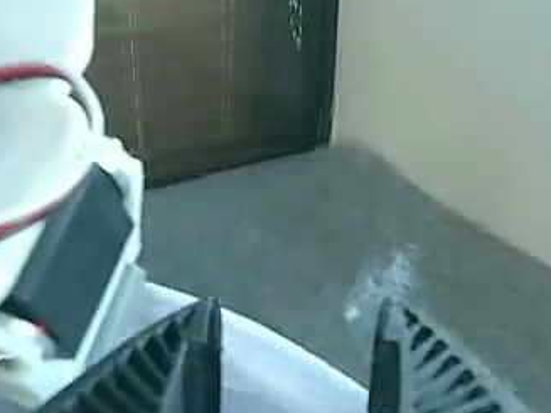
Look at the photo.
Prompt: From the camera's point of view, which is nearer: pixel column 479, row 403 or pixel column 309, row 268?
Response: pixel column 479, row 403

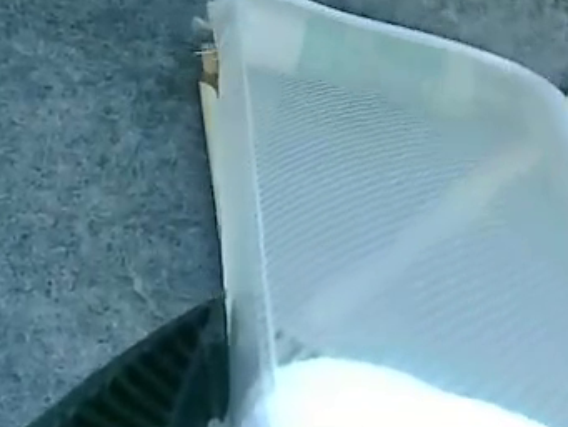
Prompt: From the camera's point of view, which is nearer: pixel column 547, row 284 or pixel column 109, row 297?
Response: pixel column 547, row 284

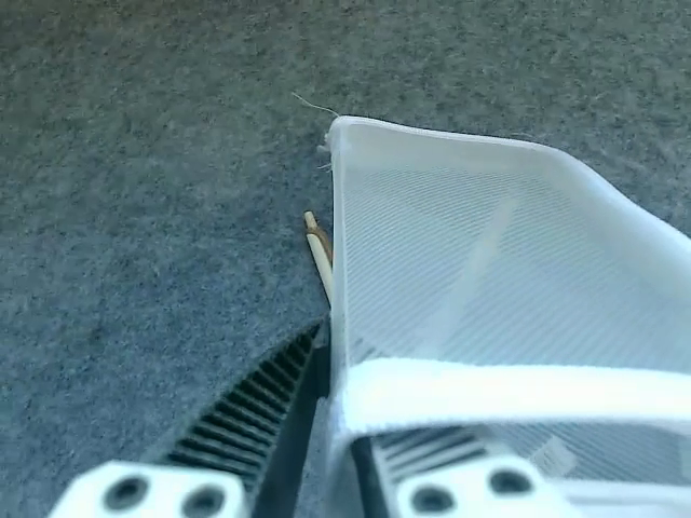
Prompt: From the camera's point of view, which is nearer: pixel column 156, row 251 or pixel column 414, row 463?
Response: pixel column 414, row 463

